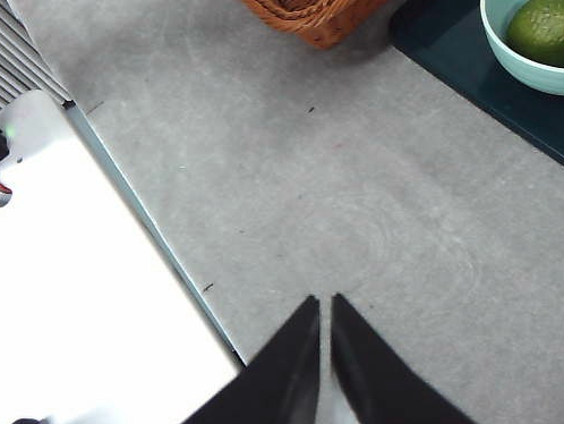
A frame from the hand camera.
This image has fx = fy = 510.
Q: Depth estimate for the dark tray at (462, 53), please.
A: 14.7 inches
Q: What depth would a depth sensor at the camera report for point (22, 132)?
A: 19.6 inches
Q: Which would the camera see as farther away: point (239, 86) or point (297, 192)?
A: point (239, 86)
